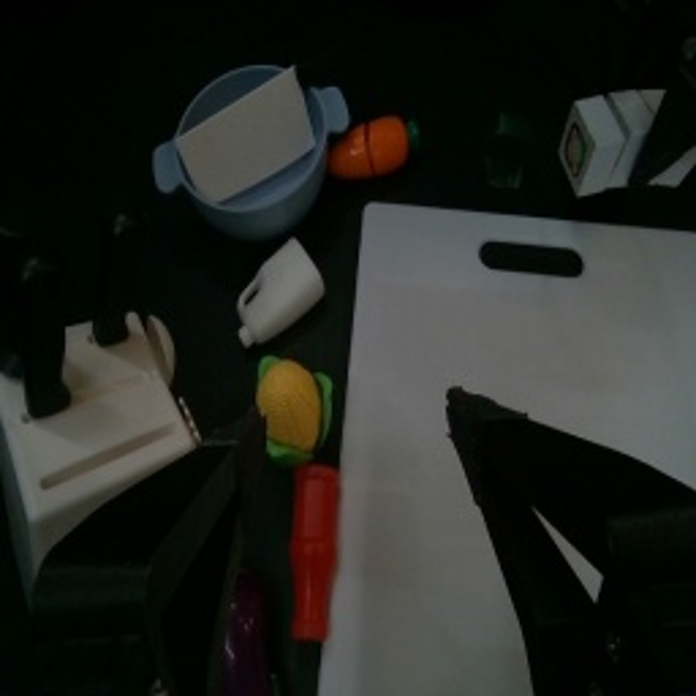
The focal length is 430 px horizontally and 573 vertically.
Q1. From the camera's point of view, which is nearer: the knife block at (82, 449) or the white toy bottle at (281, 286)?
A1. The knife block

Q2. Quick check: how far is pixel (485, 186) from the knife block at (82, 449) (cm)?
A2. 34.0 centimetres

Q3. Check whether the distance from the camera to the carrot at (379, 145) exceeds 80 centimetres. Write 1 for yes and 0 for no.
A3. 0

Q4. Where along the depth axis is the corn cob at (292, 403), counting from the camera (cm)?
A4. 24.3 centimetres

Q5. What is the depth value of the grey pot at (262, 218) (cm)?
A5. 32.4 centimetres

